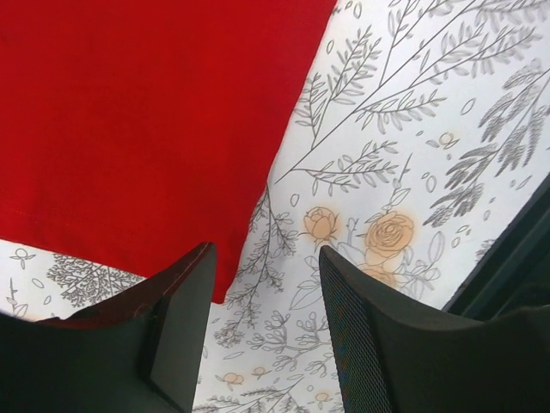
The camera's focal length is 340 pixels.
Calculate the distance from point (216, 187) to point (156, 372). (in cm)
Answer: 10.2
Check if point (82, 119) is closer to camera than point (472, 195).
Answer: Yes.
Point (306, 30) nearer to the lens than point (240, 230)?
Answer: Yes.
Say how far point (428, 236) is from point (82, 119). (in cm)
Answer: 18.3
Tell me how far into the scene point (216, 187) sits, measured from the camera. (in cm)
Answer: 16.4
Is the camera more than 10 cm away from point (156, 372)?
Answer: No.
